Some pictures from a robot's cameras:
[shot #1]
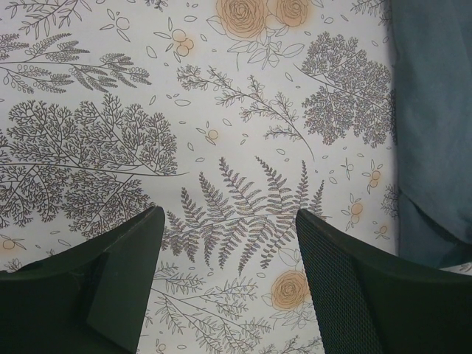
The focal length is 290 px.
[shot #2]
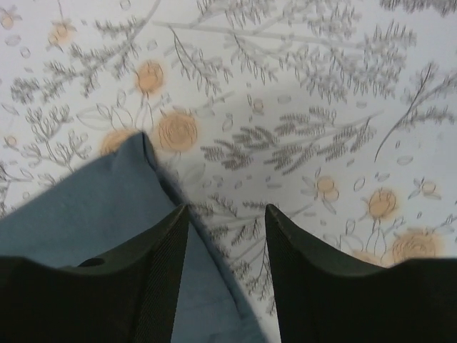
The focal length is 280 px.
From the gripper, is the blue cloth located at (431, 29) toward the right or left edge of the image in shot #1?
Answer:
right
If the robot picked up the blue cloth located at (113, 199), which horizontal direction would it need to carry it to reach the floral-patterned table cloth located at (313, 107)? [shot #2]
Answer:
right
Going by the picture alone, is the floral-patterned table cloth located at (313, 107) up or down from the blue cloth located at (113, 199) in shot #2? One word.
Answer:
up
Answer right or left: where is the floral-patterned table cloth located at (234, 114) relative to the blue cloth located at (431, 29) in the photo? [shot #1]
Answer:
left
